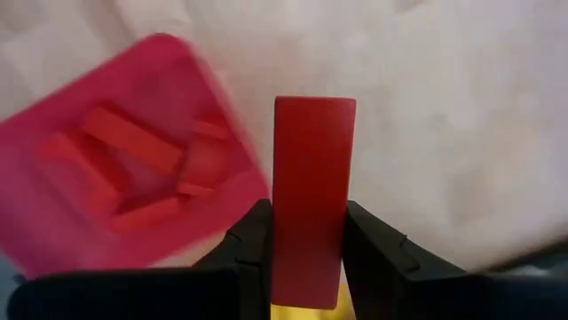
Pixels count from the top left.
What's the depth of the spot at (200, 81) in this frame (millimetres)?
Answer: 229 mm
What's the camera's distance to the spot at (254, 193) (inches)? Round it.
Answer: 10 in
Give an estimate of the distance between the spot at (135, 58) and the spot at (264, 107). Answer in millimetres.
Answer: 106 mm
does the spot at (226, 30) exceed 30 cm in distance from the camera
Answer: no
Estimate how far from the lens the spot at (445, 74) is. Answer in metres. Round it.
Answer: 0.24 m
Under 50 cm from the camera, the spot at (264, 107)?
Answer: yes
